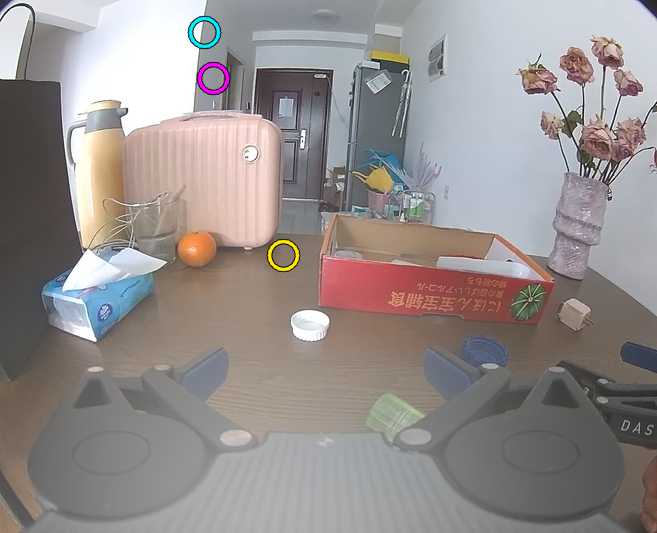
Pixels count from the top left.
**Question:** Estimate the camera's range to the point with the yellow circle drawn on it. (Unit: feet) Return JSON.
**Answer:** {"result_ft": 1.8}

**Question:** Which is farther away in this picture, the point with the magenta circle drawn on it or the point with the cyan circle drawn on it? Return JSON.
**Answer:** {"result": "point with the magenta circle drawn on it"}

